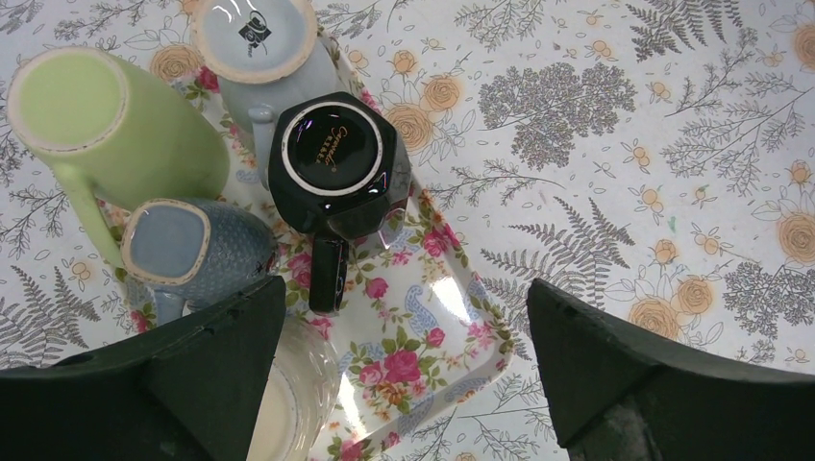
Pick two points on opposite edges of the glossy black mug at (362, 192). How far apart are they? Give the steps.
Actual span ≈ 6.7 cm
Edges: (284, 219), (409, 176)
Span in the image = √((409 − 284)² + (219 − 176)²) = 132 px
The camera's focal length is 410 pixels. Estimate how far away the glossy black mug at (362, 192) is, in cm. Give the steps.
Distance = focal length × actual span ÷ span in the image = 410 × 6.7 ÷ 132 = 20.8 cm
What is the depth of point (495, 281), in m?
0.305
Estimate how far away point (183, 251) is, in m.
0.203
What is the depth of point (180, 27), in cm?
31.9
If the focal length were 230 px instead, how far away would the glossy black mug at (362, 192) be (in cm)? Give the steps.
Distance = focal length × actual span ÷ span in the image = 230 × 6.7 ÷ 132 = 11.7 cm
